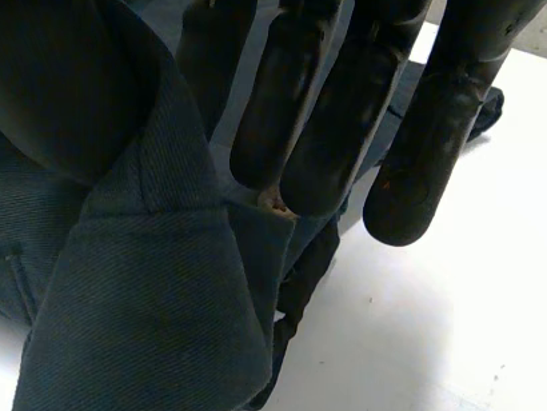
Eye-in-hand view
The distance between the lens and the surface at column 370, row 64 is 13 centimetres.
The distance between the lens and the surface at column 467, row 78 is 12 centimetres.
The scene depth at the surface at column 406, row 230 is 12 centimetres.
From the lens, the surface at column 359, row 103 is about 12 centimetres away.
The segment joining the surface at column 467, row 78 and the surface at column 370, row 64 has a length of 2 centimetres.
